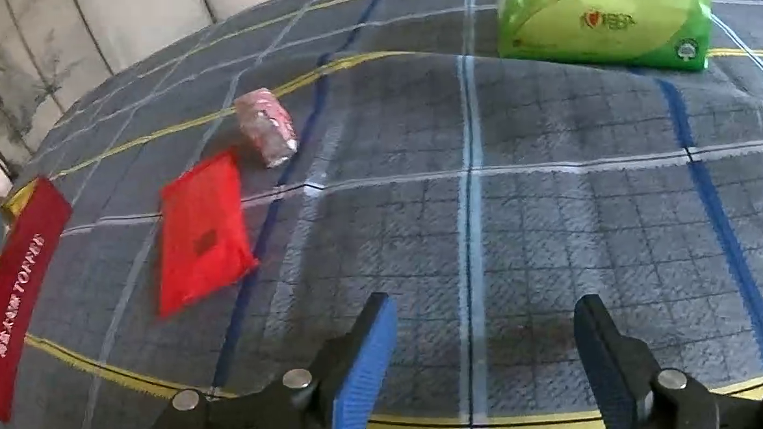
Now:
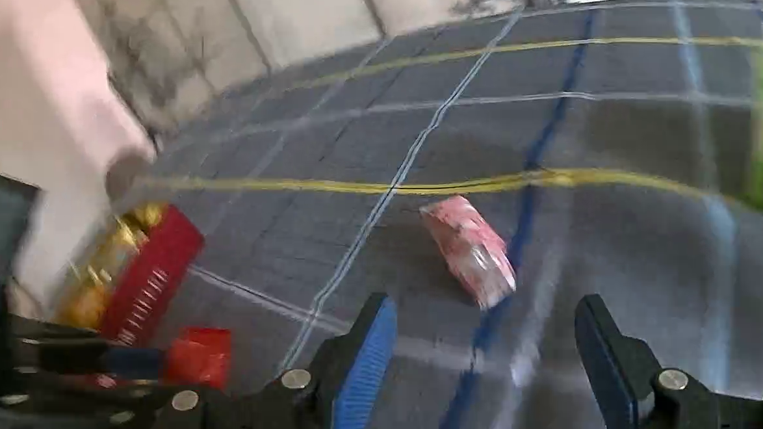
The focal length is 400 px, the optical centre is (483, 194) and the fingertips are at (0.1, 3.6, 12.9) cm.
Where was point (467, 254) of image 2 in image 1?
[254, 119]
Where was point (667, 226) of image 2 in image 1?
[424, 74]
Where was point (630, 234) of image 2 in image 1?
[395, 87]
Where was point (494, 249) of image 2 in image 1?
[274, 111]
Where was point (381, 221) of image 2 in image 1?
[212, 136]
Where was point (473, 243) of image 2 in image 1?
[259, 110]
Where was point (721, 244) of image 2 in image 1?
[466, 75]
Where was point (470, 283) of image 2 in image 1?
[257, 139]
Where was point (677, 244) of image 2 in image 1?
[431, 83]
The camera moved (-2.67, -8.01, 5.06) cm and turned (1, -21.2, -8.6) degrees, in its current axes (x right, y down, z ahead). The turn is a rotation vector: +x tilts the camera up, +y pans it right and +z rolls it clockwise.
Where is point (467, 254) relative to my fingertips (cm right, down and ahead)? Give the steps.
Same point in image 1: (254, 119)
Lens distortion: too large to triangulate
Depth ~ 17.7 cm
Right of the camera = (x - centre x) * depth / focal length = (467 - 483) * 17.7 / 400 = -0.7 cm
Down from the camera = (y - centre y) * depth / focal length = (254 - 194) * 17.7 / 400 = 2.7 cm
From the fingertips = (right, down, depth) - fingertips = (-0.7, 2.7, 17.7) - (0.1, 3.6, 12.9) = (-0.8, -0.9, 4.8) cm
Is that point where the fingertips would close? no
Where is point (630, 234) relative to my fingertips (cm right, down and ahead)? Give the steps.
Same point in image 1: (395, 87)
Lens distortion: small
Corrected for the turn = (395, 87) rotated by (-1, 21.2, 8.6) degrees = (561, 94)
Parallax in y = 94 - 234 = -140 px
Pixels from centre = 94 - 194 = -100 px
Depth = (focal length * move down - pixels from centre * move ahead) / parallax = (400 * (-8.01) - (-100) * 5.06) / (-140) = (-3204 - (-506)) / (-140) = -2698 / (-140) = 19.3 cm
Right of the camera ~ 7.4 cm
Down from the camera ~ 2.0 cm
From the fingertips = (right, down, depth) - fingertips = (7.4, 2.0, 19.3) - (0.1, 3.6, 12.9) = (7.3, -1.6, 6.4) cm
Is that point where the fingertips would close? no
